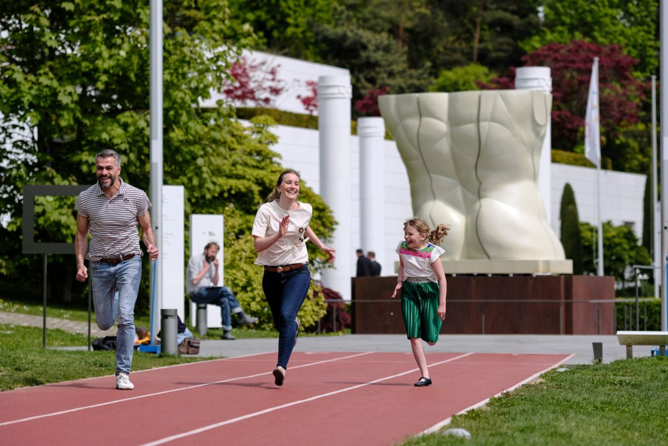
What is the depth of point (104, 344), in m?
15.56
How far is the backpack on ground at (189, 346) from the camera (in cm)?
1493.0
